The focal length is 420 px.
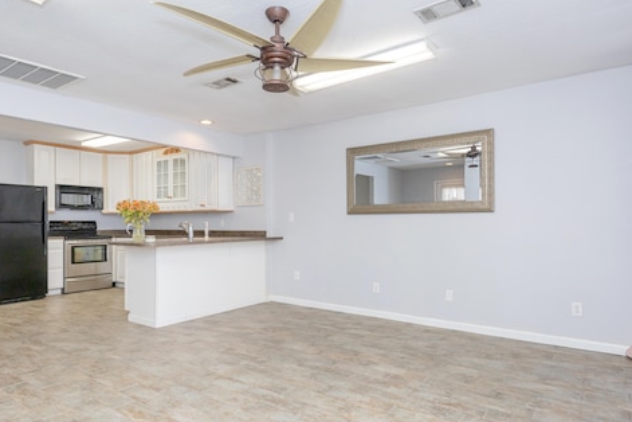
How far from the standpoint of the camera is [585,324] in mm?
3853

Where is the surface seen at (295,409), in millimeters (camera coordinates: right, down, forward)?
(-127, 1225, 2574)

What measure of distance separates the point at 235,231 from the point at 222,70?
130 inches

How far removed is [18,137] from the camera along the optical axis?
652cm

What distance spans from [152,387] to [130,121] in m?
3.18

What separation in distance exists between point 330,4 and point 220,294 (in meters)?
4.08

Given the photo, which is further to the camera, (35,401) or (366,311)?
(366,311)

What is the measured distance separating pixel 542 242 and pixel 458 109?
5.30ft

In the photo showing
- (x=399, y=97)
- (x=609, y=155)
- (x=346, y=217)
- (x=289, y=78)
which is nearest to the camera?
(x=289, y=78)

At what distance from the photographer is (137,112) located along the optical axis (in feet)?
16.0

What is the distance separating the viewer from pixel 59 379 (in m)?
2.98

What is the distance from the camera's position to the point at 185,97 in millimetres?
4352

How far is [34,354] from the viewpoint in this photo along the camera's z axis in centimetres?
353

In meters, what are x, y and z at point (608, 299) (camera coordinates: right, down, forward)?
(2.58, 0.78, 3.76)

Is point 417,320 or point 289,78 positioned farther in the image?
point 417,320

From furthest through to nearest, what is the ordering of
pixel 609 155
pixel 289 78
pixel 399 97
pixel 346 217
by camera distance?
pixel 346 217 → pixel 399 97 → pixel 609 155 → pixel 289 78

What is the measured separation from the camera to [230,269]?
542 cm

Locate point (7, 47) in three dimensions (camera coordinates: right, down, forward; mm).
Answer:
(-2305, -1217, 3055)

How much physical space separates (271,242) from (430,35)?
3790 millimetres

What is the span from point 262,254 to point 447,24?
13.1 ft

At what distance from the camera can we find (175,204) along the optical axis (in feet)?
22.5

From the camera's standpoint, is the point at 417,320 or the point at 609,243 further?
the point at 417,320

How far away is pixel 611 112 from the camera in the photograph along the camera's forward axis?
3751 mm
